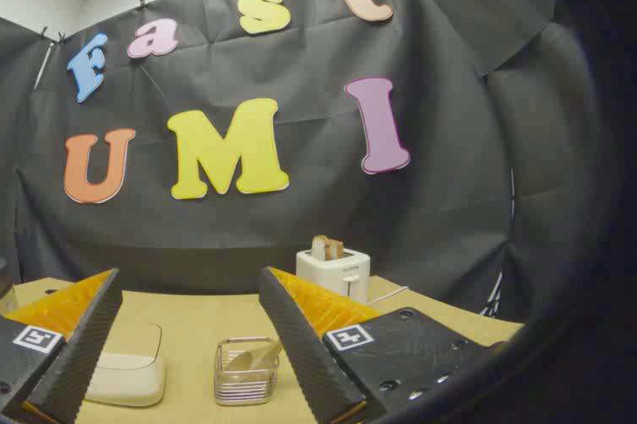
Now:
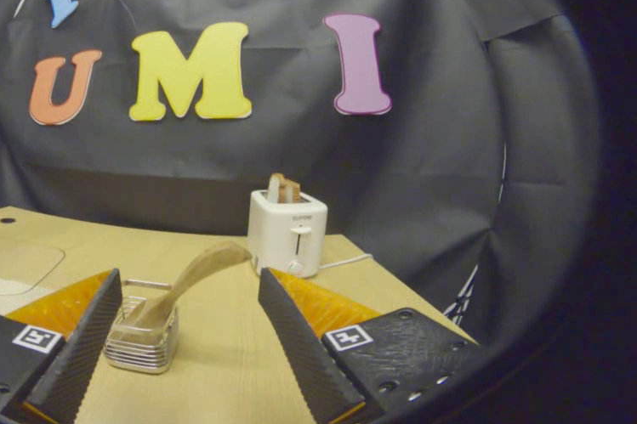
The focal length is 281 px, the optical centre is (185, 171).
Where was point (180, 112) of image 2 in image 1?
[222, 189]
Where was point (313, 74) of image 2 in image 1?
[340, 141]
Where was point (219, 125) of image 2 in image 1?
[260, 198]
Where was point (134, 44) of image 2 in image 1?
[170, 124]
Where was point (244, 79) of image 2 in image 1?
[279, 154]
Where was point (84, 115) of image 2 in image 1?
[124, 193]
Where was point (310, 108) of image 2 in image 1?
[341, 173]
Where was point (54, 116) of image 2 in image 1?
[93, 195]
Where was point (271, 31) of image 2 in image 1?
[298, 104]
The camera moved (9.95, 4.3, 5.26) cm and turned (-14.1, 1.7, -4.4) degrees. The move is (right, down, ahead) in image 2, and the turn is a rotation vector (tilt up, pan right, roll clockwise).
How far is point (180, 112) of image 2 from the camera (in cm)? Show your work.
In image 1: (222, 189)
Lens distortion: too large to triangulate
Depth by eye ≈ 72.7 cm
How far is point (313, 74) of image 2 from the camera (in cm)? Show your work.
In image 1: (340, 141)
Lens distortion: too large to triangulate
Depth by eye ≈ 59.3 cm
